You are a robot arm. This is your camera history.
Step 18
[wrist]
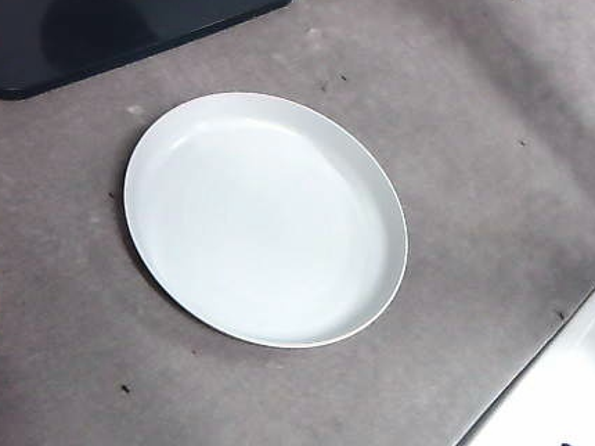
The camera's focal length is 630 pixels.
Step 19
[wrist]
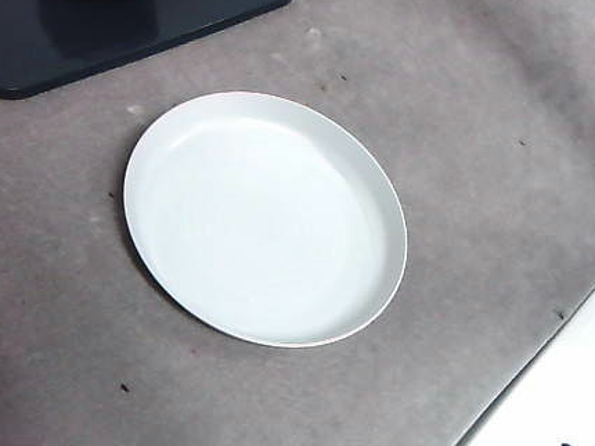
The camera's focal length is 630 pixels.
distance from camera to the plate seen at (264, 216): 416 millimetres.
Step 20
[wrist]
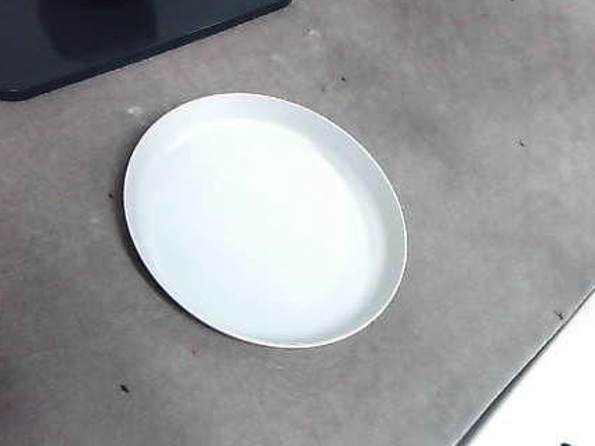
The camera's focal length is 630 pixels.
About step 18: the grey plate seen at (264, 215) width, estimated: 189 millimetres.
